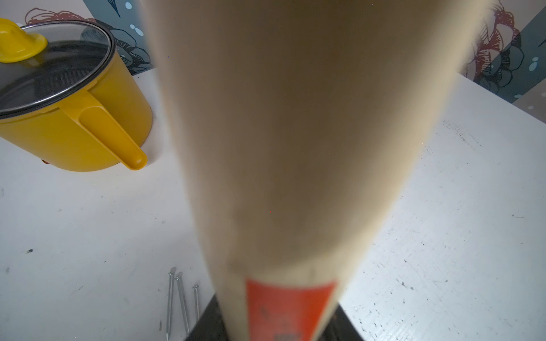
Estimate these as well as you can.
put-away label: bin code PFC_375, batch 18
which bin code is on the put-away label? it's PFC_375
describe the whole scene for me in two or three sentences a big blurry tan shape with a red patch near its lower end fills the middle of the view, with dark gripper tips beside it. behind it is a white surface with some specks, a yellow pot at the top left and a few thin metal pieces near the bottom. patterned material shows in the top corners.
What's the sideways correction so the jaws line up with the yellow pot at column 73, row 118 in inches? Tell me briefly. Roughly 7.8 inches left.
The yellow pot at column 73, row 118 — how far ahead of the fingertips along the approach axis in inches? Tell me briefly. Around 5.1 inches to go.
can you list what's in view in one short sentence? there's a yellow pot with a clear lid, a blurry tan object with a red patch, and a few thin metal pieces on a white surface.
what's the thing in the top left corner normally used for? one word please cooking
